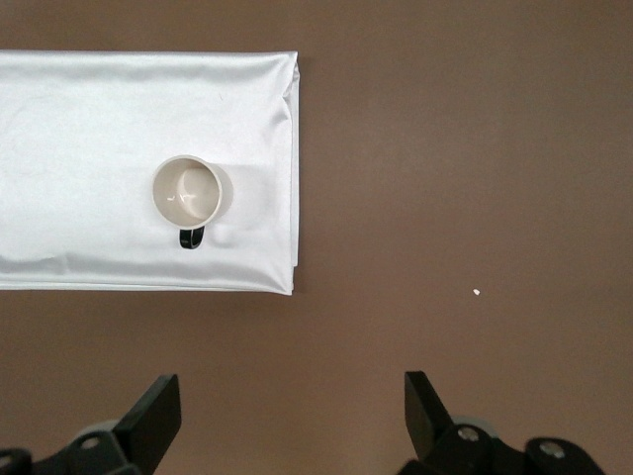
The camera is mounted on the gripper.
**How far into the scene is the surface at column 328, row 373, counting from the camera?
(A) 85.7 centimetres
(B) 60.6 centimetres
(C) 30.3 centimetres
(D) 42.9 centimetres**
B

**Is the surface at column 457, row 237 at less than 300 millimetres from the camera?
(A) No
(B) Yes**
A

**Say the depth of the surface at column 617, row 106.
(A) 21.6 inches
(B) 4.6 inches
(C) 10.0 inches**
A

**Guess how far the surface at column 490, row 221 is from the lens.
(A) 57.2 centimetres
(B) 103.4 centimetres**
A

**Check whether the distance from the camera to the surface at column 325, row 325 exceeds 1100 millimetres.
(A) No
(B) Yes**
A

